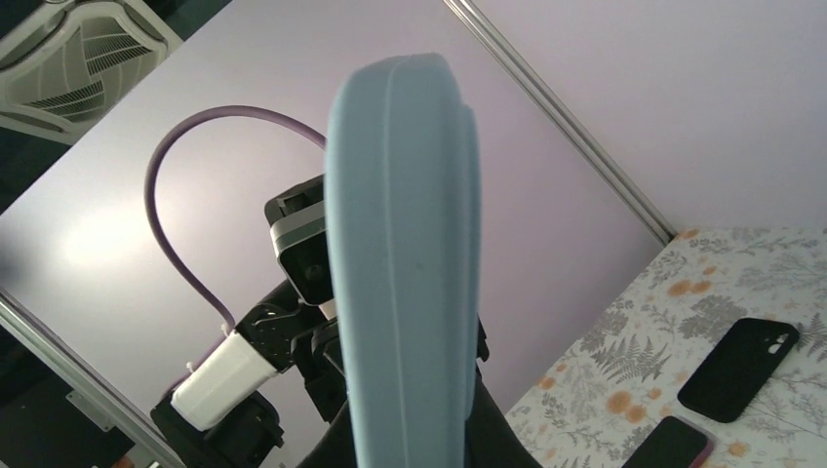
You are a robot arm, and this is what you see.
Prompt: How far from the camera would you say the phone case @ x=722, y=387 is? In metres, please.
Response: Approximately 0.510 metres.

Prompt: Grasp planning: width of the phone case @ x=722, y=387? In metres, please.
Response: I'd put it at 0.070 metres.

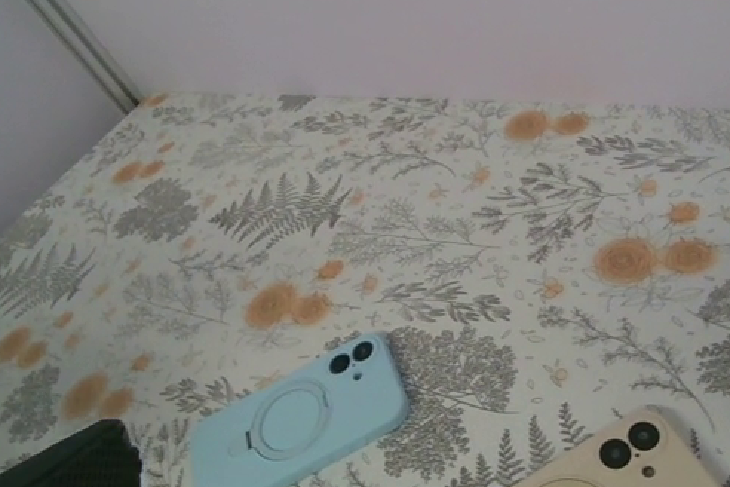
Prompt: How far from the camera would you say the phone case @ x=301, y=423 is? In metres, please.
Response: Approximately 0.414 metres.

